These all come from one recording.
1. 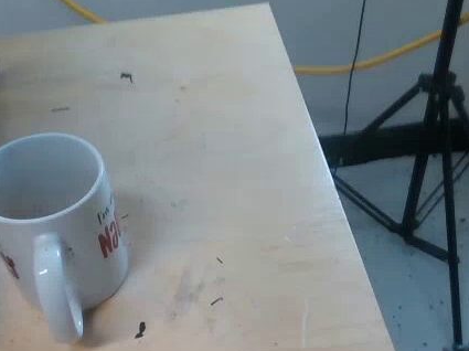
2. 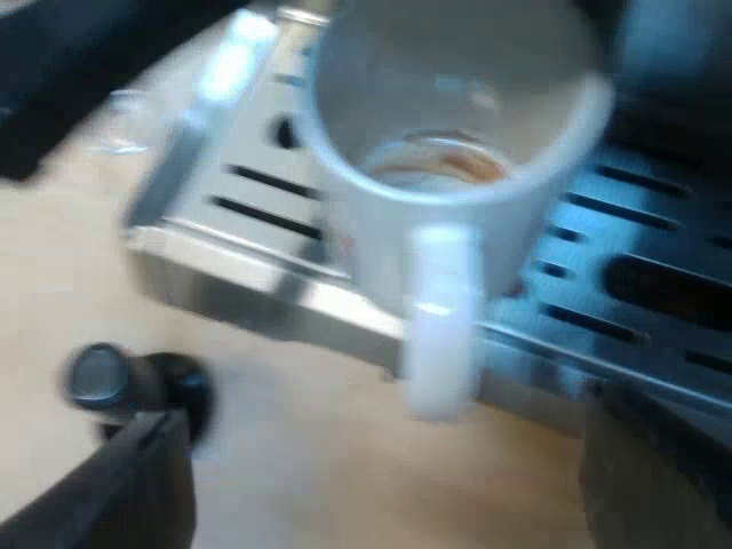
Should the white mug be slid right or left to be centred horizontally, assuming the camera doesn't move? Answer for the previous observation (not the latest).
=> right
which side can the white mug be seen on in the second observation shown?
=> right
